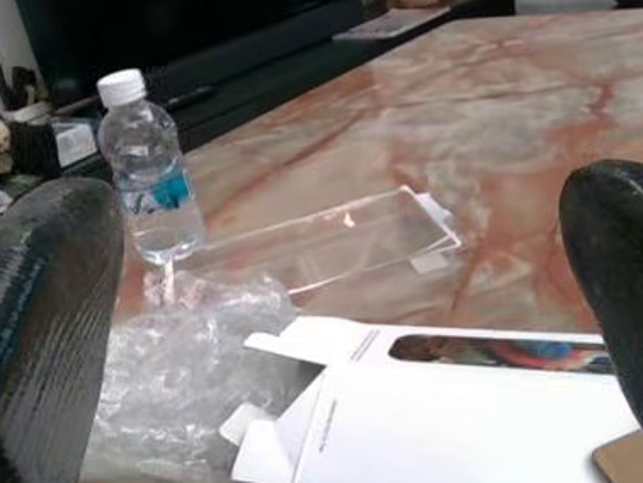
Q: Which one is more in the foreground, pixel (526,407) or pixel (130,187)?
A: Pixel (526,407).
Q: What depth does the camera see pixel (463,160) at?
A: Approximately 55.3 centimetres.
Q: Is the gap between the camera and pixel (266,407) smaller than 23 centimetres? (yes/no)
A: No.
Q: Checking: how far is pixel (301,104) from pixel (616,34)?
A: Approximately 35.7 centimetres.
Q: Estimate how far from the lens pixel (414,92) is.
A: Approximately 74.4 centimetres.
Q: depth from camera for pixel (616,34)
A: Approximately 78.2 centimetres.
